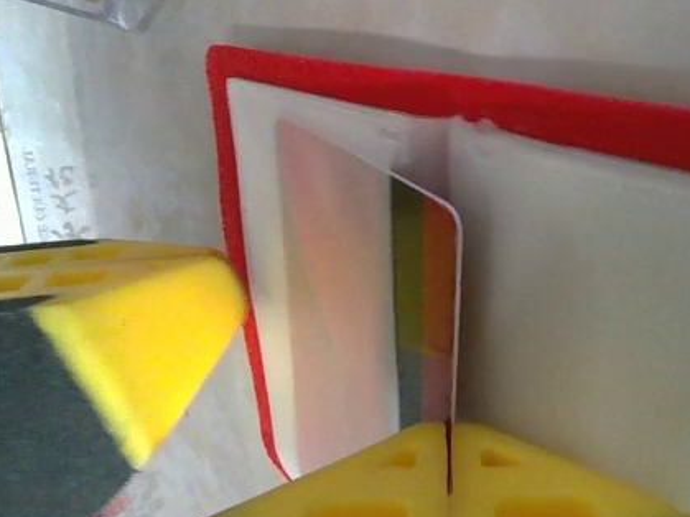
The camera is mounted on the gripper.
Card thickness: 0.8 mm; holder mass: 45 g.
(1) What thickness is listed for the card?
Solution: 0.8 mm
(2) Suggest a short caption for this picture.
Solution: Yellow grippers handling a card in a sleeve
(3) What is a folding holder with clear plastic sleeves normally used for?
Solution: Storing and protecting cards
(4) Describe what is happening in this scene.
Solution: An open red holder with clear plastic sleeves lies on a pale, mottled surface. Yellow gripper fingers at the bottom close on the edge of a multicoloured card that is partly inside a sleeve. Another yellow and dark grey gripper part reaches in from the left.
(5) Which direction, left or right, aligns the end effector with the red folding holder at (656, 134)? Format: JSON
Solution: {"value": "right"}
